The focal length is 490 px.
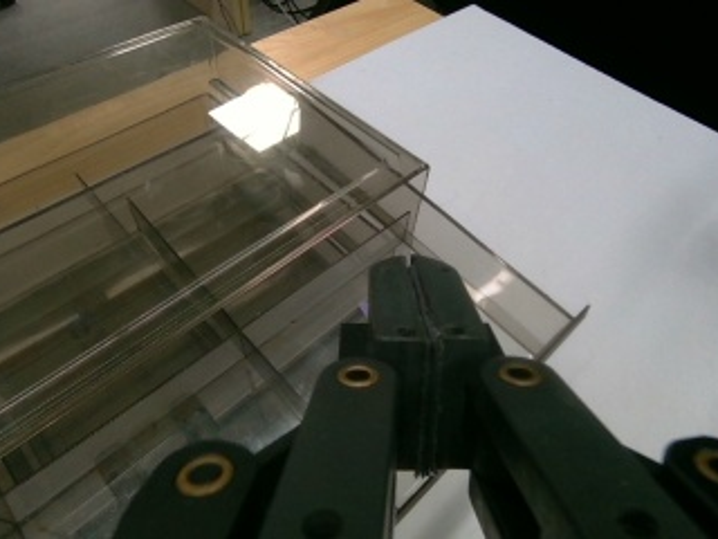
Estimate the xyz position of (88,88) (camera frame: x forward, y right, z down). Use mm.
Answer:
(190, -106, -71)

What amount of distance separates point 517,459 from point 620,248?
0.267m

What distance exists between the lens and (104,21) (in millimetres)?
1556

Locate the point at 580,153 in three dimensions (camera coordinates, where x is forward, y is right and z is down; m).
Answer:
(0.338, 0.153, -0.080)

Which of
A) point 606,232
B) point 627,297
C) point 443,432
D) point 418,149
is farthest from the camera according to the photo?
point 418,149

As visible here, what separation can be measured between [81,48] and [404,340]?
1.754 metres

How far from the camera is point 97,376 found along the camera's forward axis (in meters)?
0.113

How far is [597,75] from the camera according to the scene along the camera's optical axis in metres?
0.398

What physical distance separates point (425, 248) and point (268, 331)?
63 millimetres

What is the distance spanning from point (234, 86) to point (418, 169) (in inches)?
4.04

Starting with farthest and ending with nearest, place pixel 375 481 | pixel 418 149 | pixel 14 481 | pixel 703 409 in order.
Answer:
pixel 418 149 → pixel 703 409 → pixel 14 481 → pixel 375 481

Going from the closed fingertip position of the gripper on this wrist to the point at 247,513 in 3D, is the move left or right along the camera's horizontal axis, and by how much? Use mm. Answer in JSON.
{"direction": "left", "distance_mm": 22}

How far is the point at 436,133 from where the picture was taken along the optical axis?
1.114 feet

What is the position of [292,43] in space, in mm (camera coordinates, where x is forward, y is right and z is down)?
(430, -59, -200)

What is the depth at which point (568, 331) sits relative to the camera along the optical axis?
0.139 meters

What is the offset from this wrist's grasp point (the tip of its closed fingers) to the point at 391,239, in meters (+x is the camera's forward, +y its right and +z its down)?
(0.061, 0.002, -0.018)

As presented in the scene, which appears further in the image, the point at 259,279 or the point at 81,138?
the point at 81,138

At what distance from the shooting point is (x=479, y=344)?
0.081 metres

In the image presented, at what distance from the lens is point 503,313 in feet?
0.535

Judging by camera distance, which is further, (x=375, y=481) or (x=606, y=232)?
(x=606, y=232)

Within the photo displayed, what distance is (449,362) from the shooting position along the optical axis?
8.0cm

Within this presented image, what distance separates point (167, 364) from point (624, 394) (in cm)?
20.9

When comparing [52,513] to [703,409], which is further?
[703,409]

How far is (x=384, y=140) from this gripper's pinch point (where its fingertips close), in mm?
74

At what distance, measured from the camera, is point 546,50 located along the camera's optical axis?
417mm

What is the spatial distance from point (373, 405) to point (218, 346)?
0.087m

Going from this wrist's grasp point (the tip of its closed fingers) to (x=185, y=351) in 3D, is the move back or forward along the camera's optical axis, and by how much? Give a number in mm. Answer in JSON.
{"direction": "forward", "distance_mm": 20}
